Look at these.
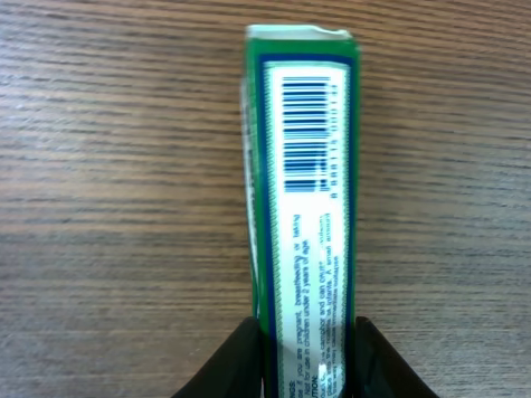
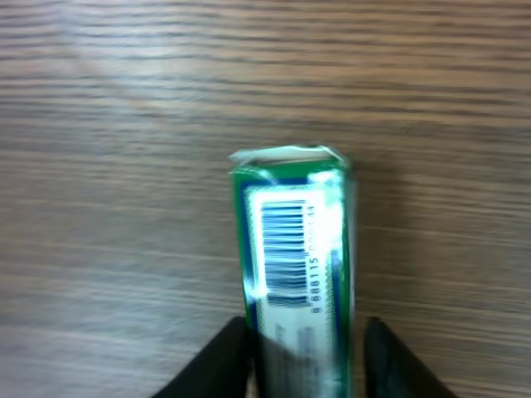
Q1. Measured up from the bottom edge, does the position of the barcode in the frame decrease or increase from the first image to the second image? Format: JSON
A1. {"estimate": "decrease"}

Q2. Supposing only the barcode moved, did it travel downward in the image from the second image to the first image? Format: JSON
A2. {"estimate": "no"}

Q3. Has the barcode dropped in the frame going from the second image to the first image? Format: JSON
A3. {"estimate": "no"}

